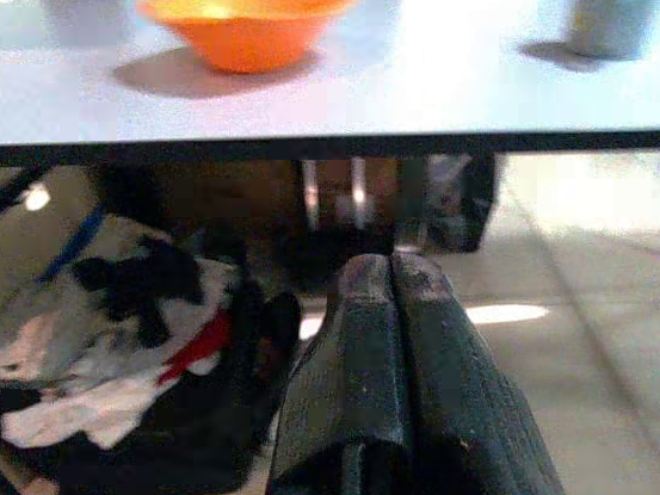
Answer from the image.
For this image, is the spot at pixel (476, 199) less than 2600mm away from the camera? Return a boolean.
true

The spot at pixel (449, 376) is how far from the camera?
around 63mm

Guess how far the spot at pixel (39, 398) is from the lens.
around 748mm

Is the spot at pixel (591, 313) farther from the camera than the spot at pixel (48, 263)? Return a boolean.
true

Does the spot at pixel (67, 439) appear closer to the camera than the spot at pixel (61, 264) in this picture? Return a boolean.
true

